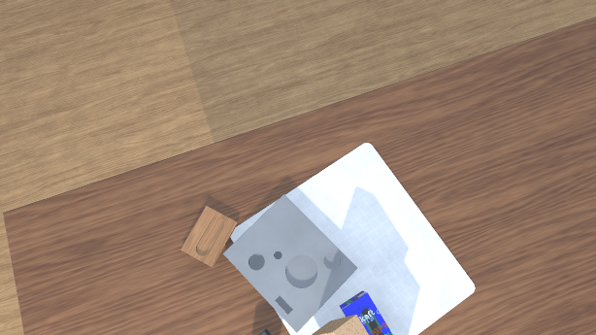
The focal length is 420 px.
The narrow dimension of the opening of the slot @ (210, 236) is 2.2 centimeters.
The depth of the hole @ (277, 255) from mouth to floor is 1.2 centimeters.
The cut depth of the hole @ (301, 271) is 0.6 centimeters.
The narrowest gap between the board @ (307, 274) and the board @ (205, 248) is 0.5 centimeters.
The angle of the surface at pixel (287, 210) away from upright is 90°.
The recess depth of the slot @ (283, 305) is 0.8 centimeters.
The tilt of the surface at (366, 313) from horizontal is 0°.
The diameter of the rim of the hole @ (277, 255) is 1.2 centimeters.
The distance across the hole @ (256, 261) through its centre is 2.4 centimeters.
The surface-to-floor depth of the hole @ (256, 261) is 1.1 centimeters.
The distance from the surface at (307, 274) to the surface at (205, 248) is 15.5 centimeters.
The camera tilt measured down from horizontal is 77°.
